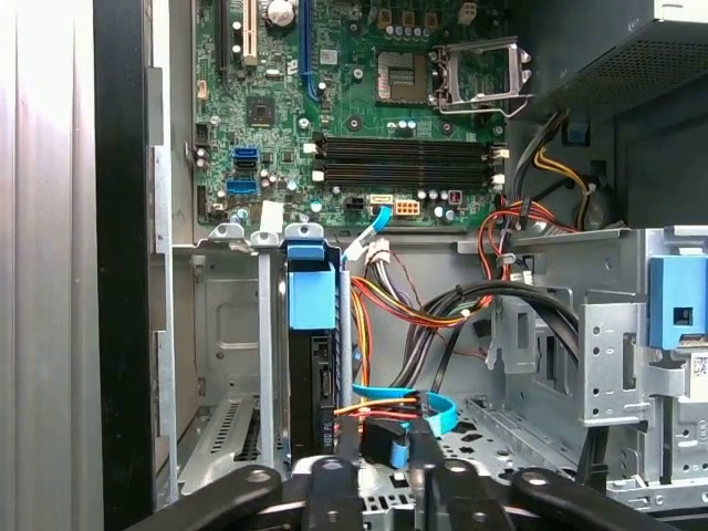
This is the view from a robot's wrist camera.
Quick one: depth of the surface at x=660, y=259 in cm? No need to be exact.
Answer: 21 cm.
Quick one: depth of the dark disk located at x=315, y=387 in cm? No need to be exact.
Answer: 20 cm.
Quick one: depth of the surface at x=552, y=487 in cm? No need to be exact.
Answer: 10 cm.
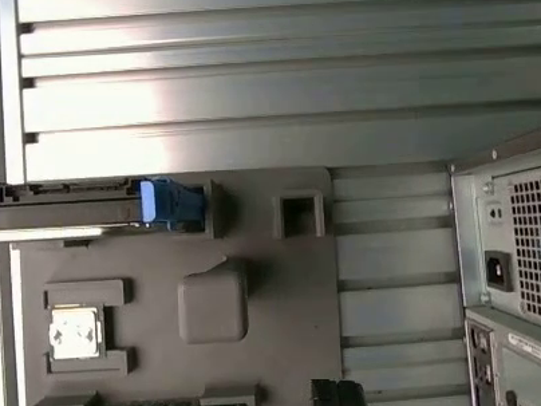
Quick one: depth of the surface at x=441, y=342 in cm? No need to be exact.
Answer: 37 cm.
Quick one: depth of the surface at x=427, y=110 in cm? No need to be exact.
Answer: 38 cm.
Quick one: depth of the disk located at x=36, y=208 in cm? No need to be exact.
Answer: 22 cm.
